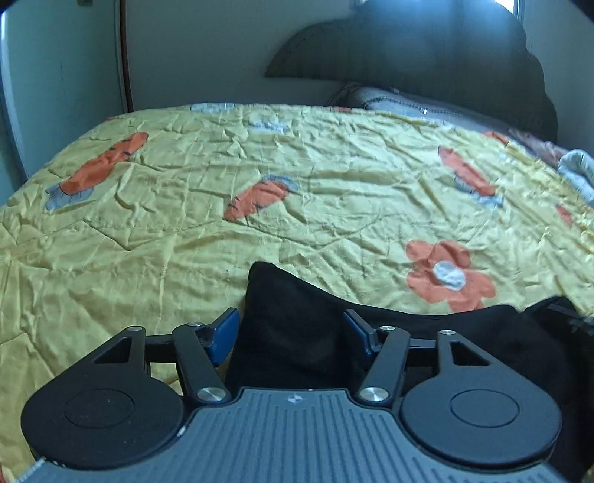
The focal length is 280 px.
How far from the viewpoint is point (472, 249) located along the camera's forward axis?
0.259 meters

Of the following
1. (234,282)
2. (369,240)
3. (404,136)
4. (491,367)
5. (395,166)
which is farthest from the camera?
(404,136)

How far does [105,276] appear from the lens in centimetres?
19.6

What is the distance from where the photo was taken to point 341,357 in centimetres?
14.0

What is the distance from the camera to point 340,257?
0.785 ft

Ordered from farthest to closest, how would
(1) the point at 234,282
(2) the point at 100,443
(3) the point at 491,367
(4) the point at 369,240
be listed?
1. (4) the point at 369,240
2. (1) the point at 234,282
3. (3) the point at 491,367
4. (2) the point at 100,443

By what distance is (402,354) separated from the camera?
8.2cm

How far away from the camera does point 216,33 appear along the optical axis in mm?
1001

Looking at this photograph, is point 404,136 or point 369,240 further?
point 404,136

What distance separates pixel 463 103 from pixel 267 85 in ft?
3.650

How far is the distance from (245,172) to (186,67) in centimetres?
121.8

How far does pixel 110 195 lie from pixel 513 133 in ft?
5.344

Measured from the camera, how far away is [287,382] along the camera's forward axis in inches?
5.15

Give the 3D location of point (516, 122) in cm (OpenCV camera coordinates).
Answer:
(147.1, -84.0, 125.1)

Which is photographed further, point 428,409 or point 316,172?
point 316,172

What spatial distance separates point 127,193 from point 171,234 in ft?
0.364

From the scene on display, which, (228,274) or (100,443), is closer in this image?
(100,443)

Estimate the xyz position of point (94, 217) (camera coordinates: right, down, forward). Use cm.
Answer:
(-22.5, -3.5, 25.1)

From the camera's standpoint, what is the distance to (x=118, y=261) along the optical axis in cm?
21.1

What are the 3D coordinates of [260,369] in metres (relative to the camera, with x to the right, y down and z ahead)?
(-0.018, 0.063, 0.135)

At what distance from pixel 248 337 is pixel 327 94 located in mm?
1387

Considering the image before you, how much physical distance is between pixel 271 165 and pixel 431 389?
1.109 feet

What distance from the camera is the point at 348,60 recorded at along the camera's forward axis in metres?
1.112
